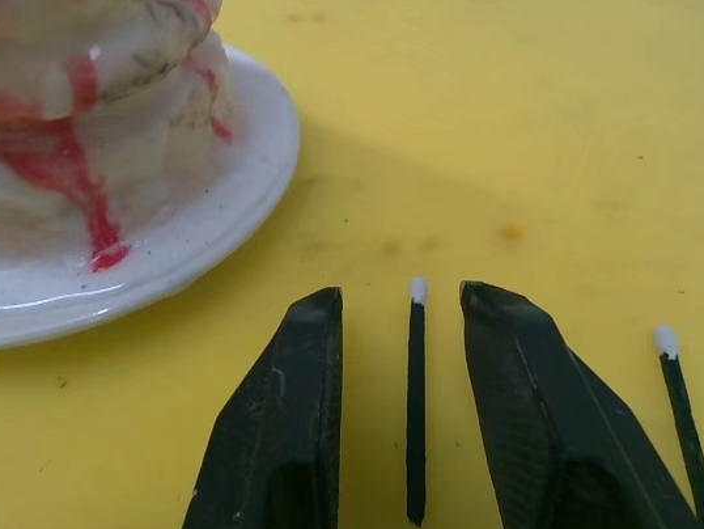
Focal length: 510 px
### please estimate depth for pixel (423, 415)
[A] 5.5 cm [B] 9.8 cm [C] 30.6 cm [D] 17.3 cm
B

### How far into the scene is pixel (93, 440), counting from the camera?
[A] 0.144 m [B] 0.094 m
B

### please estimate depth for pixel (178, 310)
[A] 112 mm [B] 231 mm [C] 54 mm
A

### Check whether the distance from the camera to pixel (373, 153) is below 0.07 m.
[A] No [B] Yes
A

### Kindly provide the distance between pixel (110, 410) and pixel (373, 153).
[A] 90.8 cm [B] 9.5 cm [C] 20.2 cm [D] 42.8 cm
B

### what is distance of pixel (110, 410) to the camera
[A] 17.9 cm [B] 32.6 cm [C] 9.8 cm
C

